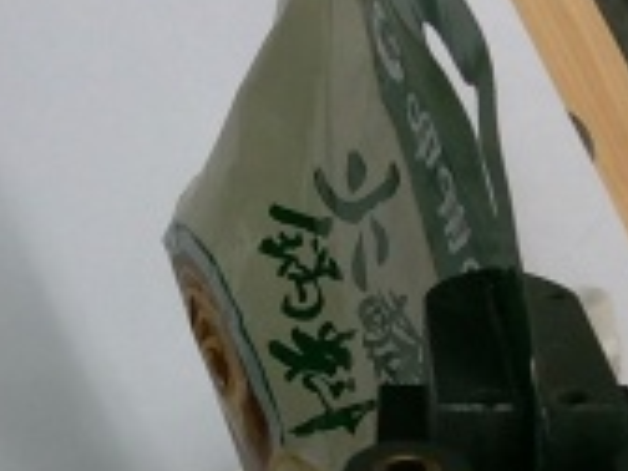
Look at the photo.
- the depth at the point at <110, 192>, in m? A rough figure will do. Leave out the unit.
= 0.36
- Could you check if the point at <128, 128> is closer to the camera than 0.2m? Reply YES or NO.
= NO.
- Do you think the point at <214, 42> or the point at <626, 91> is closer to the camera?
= point at <214, 42>
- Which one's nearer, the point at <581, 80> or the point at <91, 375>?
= point at <91, 375>
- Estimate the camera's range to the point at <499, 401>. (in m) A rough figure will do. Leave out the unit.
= 0.08
